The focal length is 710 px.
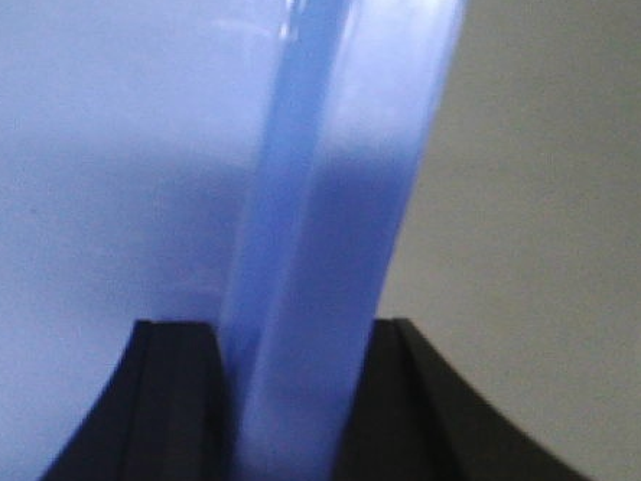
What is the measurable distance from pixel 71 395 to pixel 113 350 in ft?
0.054

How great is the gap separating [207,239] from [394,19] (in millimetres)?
76

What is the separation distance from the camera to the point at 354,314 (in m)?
0.093

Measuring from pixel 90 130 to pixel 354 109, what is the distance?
70 millimetres

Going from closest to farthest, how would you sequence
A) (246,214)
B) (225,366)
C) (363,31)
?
1. (363,31)
2. (225,366)
3. (246,214)

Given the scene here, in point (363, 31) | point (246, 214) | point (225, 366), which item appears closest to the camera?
point (363, 31)

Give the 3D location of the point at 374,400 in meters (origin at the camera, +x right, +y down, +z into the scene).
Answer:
(0.007, 0.020, 0.093)

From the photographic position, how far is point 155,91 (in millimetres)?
135

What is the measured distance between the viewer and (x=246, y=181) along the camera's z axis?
144mm

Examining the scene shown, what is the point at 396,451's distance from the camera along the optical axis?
85mm

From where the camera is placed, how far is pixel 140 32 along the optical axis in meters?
0.131

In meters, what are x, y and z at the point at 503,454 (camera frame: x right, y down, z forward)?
(0.019, 0.022, 0.078)

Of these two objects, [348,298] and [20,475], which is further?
[20,475]

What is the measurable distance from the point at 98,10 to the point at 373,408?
89 mm

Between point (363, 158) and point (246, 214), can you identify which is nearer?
point (363, 158)

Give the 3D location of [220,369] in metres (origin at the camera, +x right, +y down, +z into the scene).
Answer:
(-0.015, 0.019, 0.104)

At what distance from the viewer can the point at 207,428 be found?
87 millimetres

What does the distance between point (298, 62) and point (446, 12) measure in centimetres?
4.8

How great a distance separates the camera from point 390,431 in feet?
0.288

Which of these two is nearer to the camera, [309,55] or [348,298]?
[348,298]

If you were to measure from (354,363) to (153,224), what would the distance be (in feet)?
0.222

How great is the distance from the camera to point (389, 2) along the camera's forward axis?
8.4cm

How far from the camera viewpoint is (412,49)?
3.42 inches
